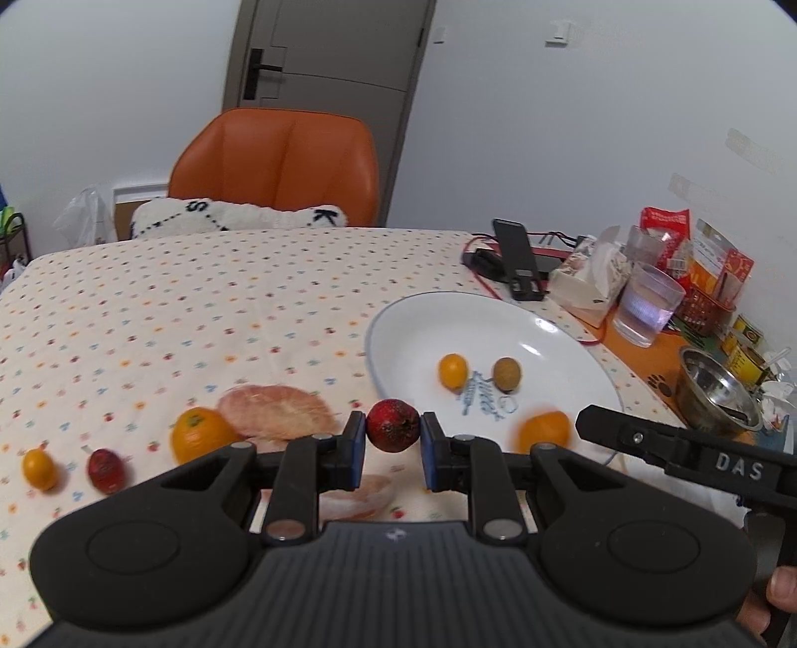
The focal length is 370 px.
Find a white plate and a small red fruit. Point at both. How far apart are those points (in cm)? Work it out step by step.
White plate: at (408, 338), depth ≈ 29.8 cm
Small red fruit: at (394, 421), depth ≈ 14.7 cm
Difference across the image ≈ 3.3 cm
Depth difference = 29.8 - 14.7 = 15.1 cm
Total distance = √(difference across the image² + depth difference²) = √(3.3² + 15.1²) = 15.5 cm
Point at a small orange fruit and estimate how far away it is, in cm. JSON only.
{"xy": [200, 430], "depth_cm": 17.2}
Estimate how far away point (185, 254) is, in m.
0.385
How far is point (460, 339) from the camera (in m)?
0.328
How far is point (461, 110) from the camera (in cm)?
128.8
